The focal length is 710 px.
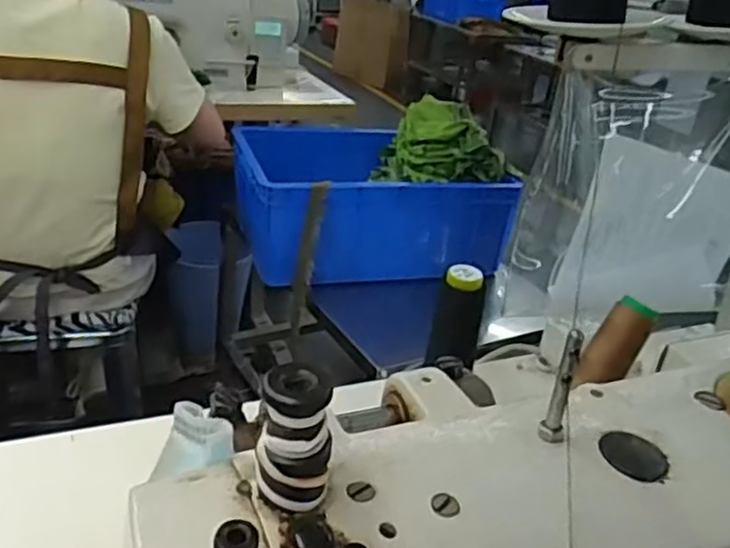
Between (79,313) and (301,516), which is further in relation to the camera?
(79,313)

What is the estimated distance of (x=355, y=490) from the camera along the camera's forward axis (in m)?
0.197

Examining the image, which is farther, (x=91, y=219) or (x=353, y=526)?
(x=91, y=219)

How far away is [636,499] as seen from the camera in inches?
8.33

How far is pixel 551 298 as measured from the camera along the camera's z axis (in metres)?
0.667

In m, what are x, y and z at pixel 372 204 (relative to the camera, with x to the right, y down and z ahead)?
(0.016, -0.142, 1.423)

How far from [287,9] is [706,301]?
4.431 feet

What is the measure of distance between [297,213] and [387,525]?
46.12 inches

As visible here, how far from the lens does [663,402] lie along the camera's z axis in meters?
0.254

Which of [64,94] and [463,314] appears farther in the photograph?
[64,94]

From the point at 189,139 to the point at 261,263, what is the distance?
317 mm

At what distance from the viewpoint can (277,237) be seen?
1.361m

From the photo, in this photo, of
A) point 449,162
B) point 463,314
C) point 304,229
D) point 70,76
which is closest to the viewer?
point 463,314

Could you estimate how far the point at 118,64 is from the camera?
3.451 ft

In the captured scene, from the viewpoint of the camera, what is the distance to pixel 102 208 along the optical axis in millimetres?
1132

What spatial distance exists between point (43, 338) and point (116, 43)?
470 mm

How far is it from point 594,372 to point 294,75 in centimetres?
156.1

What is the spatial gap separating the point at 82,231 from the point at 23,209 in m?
0.092

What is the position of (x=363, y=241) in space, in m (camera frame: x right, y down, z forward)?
(-0.004, -0.068, 1.439)

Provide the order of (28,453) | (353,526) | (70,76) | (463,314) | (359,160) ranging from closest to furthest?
(353,526), (28,453), (463,314), (70,76), (359,160)

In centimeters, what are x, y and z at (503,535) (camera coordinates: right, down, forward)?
(3.7, 7.0, 19.1)

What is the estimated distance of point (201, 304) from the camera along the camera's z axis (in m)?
1.987

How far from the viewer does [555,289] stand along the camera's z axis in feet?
2.221
